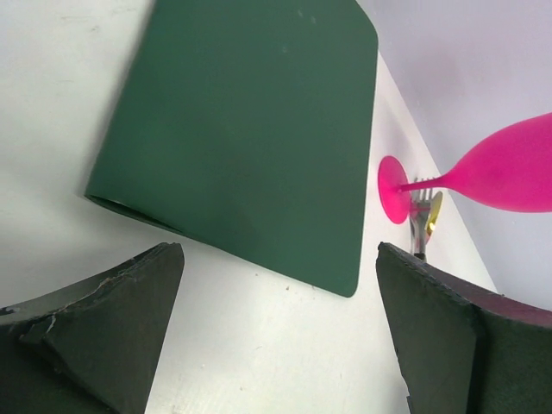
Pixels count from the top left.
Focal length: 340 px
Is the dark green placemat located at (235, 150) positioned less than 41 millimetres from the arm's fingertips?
nope
